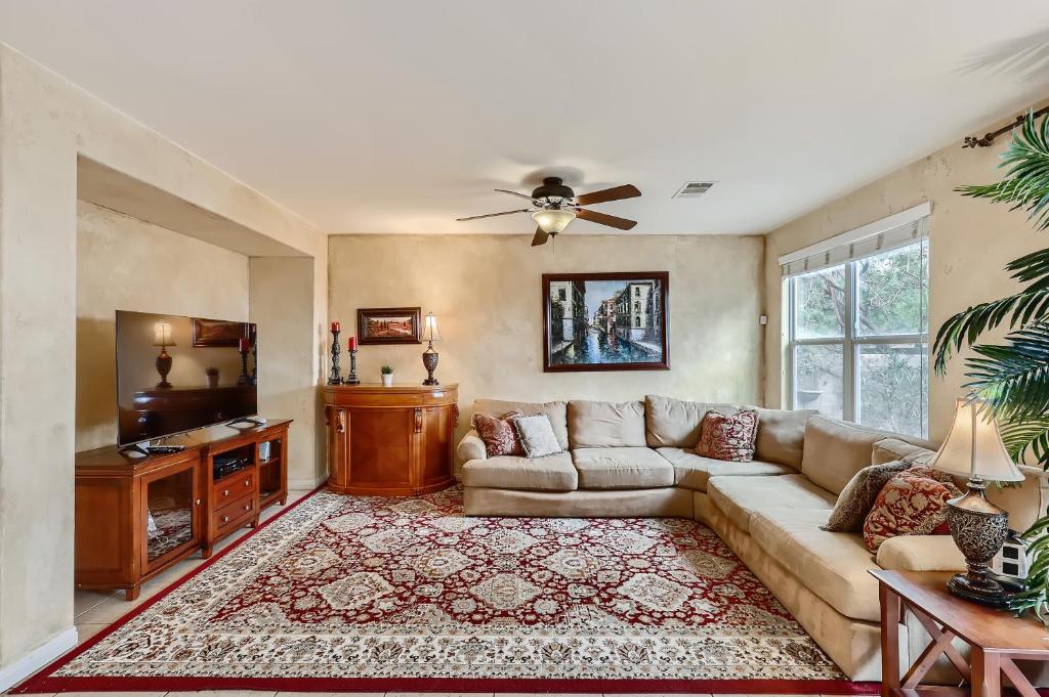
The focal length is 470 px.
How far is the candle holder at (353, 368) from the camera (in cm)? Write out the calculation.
Endpoints: (352, 349), (352, 384)
Physical size ≈ 36.3 cm
Size in pixels = 384 − 349 = 35 px
Distance from the camera = focal length × physical size / size in pixels = 470 × 36.3 / 35 = 487.5 cm
